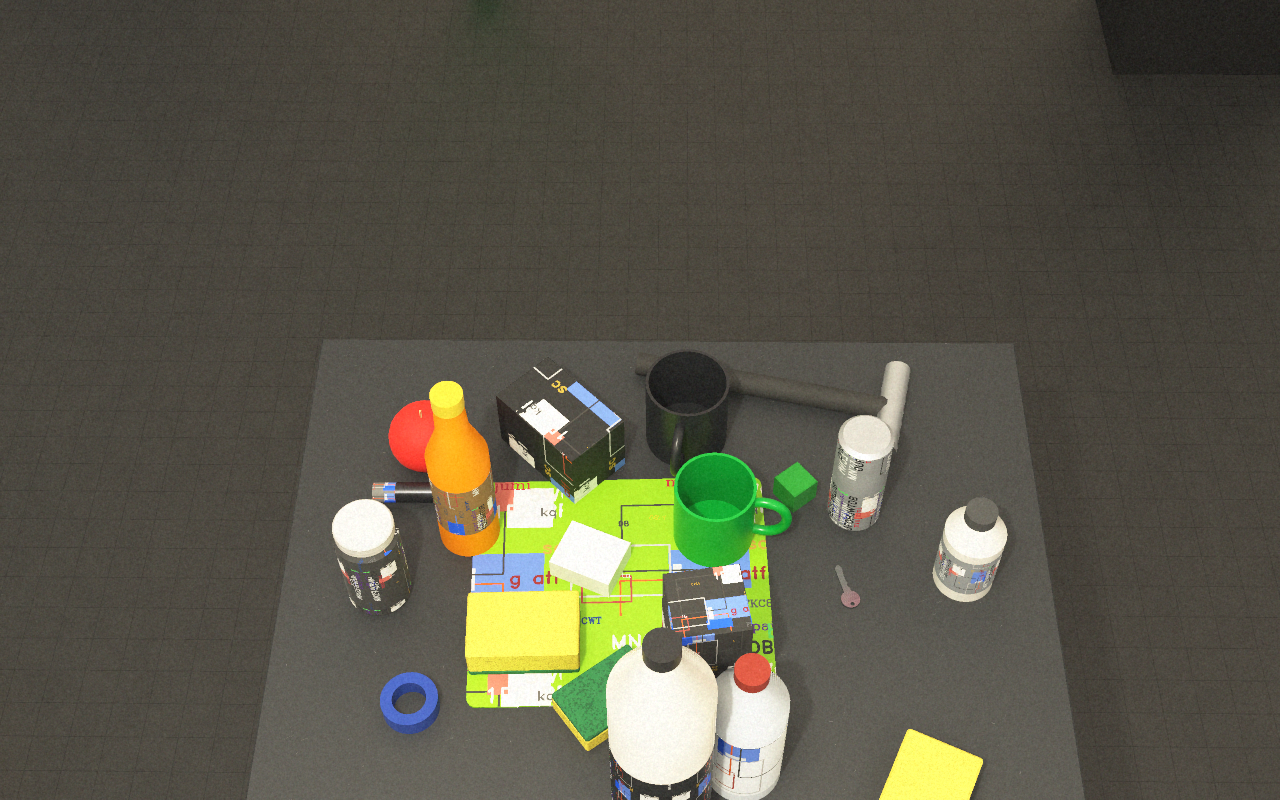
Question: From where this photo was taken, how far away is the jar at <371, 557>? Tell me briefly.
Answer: Along the camera's viewing axis, the jar at <371, 557> is 1.48m out.

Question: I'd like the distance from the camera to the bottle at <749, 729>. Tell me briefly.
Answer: The camera sees the bottle at <749, 729> at a depth of 1.34m.

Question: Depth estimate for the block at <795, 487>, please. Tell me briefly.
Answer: The block at <795, 487> lies at roughly 1.61m from the camera.

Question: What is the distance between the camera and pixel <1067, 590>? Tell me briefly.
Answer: From the lens, pixel <1067, 590> is about 2.52m away.

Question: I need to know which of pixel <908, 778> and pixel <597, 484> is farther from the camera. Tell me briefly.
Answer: When pixel <908, 778> and pixel <597, 484> are compared by camera distance, the farther is pixel <597, 484>.

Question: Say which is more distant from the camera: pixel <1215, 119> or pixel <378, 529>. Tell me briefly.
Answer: Of pixel <1215, 119> and pixel <378, 529>, the one farther from the camera is pixel <1215, 119>.

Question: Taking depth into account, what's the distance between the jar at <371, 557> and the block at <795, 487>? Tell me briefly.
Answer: A string stretched from the jar at <371, 557> to the block at <795, 487> would measure 0.43m.

